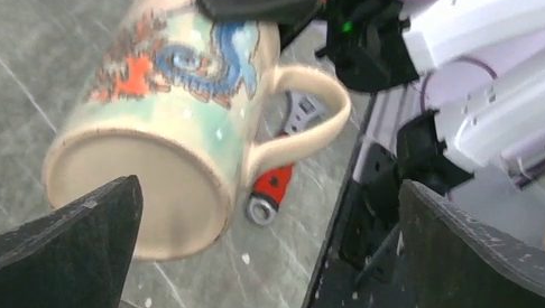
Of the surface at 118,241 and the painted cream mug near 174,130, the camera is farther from the painted cream mug near 174,130.
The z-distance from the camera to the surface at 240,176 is 19.8 centimeters.
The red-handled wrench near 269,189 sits 52.8 centimeters from the camera.
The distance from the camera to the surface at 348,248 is 54.6 centimeters.
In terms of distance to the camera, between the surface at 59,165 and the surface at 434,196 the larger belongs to the surface at 59,165.
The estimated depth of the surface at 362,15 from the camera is 36.9 centimeters.
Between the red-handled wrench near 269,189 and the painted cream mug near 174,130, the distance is 35.9 centimeters.
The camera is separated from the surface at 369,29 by 37.2 centimeters.
